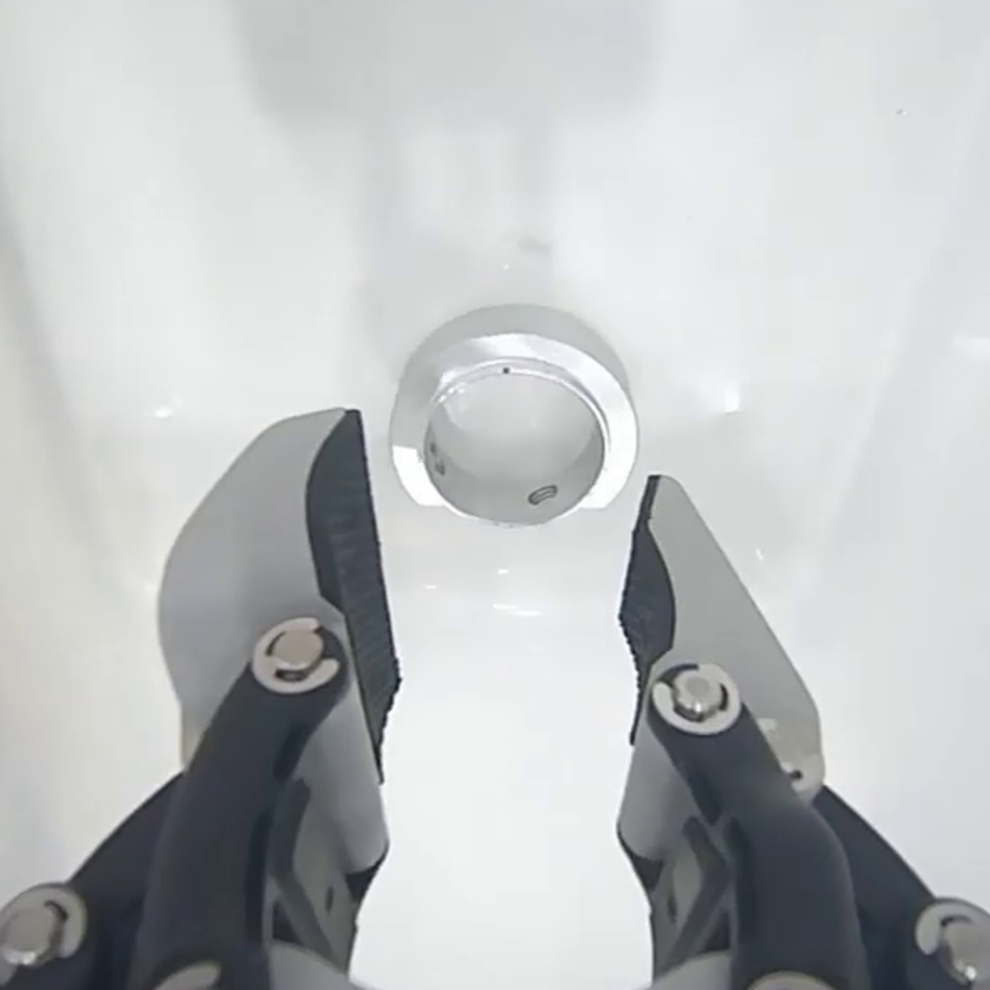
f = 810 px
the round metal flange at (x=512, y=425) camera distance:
16.4 cm
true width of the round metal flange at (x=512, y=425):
4.8 cm
